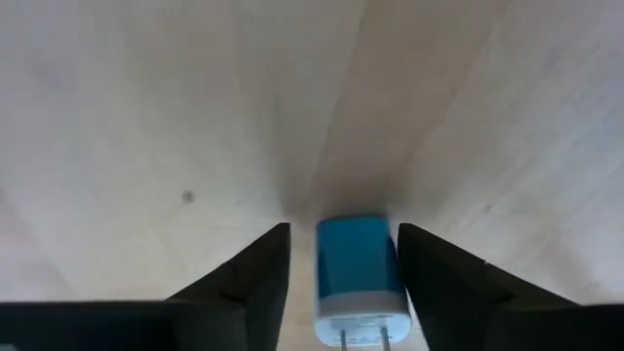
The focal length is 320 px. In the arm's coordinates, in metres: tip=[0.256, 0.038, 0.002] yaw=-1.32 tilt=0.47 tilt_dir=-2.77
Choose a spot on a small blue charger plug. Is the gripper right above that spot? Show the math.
Small blue charger plug: pixel (356, 268)
Where the gripper would land: (343, 234)
Offset right in the image: about 0.001 m
Offset up in the image: about 0.008 m (as if seen from straight overhead; perspective puts the point's pixel below the landing spot)
Image right, in the arm's axes = (cos(yaw), sin(yaw)) = (cos(-1.32), sin(-1.32)) = (0.248, -0.969)
Image up, in the arm's axes = (-sin(yaw), cos(yaw)) = (0.969, 0.248)
Move = offset right * image right + offset up * image up = 0.001 * (0.248, -0.969) + 0.008 * (0.969, 0.248) = (0.008, 0.001) m
Goal = tip + move = (0.256, 0.038) + (0.008, 0.001) = (0.264, 0.039) m
Length of the move = sqrt(0.008^2 + 0.001^2) = 0.008 m
Lined up (within 0.02 m)? 0.008 < 0.02, so yes
